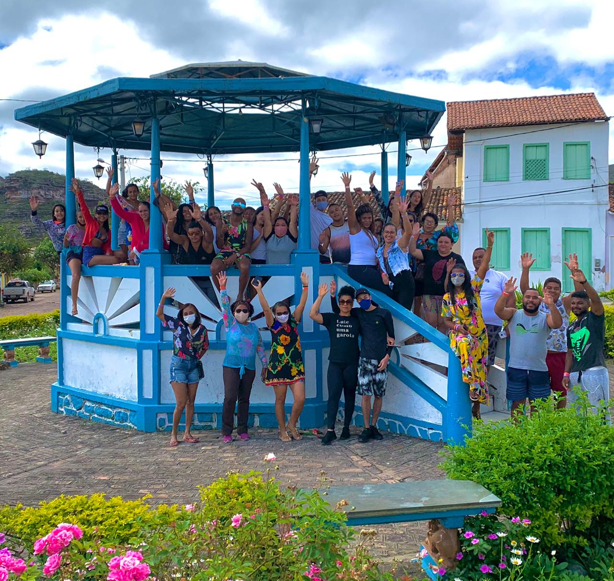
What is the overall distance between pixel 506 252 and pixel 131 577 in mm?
25184

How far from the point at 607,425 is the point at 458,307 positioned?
2.77m

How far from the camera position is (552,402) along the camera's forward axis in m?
4.28

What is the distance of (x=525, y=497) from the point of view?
3.70 meters

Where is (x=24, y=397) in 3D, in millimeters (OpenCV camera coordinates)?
(-4742, 1793, 10242)

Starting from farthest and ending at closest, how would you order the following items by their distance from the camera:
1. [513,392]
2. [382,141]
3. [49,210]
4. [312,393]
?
[49,210], [382,141], [312,393], [513,392]

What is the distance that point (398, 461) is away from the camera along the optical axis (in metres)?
6.31

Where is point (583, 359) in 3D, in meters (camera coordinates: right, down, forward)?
(2.74, 0.68, 6.04)

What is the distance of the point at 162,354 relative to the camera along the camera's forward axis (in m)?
7.74

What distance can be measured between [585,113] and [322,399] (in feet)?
72.4

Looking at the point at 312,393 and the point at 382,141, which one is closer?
the point at 312,393

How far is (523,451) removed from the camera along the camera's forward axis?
12.4 ft

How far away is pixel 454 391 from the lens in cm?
654

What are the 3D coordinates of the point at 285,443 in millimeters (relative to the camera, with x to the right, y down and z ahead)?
(-252, 1767, 7031)

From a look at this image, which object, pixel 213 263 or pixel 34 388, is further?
pixel 34 388

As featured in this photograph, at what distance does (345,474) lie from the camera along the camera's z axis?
5.96 m

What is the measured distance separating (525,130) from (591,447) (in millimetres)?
23983

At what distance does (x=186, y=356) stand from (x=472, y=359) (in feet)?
10.5

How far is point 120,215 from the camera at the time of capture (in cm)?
842

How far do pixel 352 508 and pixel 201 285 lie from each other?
16.5 feet

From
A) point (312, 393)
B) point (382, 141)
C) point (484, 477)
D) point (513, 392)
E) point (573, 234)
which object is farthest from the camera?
point (573, 234)

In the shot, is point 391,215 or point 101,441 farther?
point 391,215

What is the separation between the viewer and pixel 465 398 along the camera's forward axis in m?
6.53
